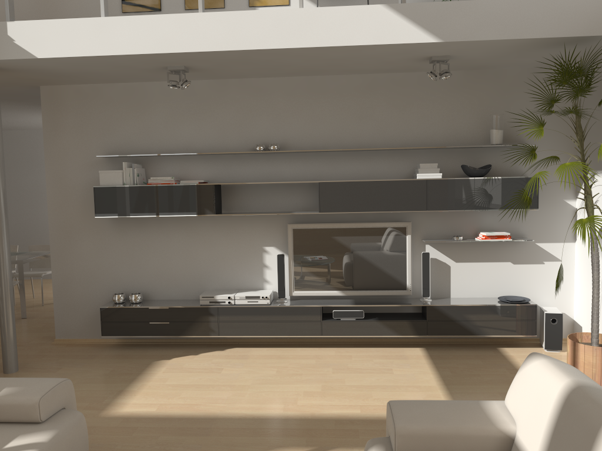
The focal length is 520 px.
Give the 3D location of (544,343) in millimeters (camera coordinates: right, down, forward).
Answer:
(2307, 1116, 4936)

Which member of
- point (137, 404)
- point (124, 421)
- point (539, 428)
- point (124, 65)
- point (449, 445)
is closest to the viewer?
point (539, 428)

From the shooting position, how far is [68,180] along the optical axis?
17.8ft

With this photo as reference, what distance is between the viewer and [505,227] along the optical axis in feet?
16.9

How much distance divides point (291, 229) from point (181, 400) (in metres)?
1.96

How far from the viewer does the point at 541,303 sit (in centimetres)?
519

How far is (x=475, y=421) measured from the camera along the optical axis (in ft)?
7.59

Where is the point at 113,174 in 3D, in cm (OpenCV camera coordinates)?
(-183, -50, 509)

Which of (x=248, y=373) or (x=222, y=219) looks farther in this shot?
(x=222, y=219)

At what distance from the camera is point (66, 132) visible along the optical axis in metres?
5.37

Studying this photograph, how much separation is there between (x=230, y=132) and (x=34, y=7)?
2369mm

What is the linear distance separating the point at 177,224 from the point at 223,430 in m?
2.45

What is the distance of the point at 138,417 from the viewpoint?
3.72m

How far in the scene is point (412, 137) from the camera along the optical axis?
16.9 ft

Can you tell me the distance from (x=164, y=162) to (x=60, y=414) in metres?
3.01

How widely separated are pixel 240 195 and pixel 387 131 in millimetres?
1608

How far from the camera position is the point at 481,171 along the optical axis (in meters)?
4.89

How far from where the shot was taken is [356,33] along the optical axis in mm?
4030

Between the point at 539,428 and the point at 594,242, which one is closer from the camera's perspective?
the point at 539,428

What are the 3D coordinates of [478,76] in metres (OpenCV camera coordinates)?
(1.72, -1.44, 5.05)

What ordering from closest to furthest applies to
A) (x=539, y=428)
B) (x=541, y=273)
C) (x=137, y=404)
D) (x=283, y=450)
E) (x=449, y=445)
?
(x=539, y=428) → (x=449, y=445) → (x=283, y=450) → (x=137, y=404) → (x=541, y=273)

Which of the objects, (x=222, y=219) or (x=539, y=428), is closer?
(x=539, y=428)

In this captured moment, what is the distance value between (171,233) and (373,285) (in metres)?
2.13
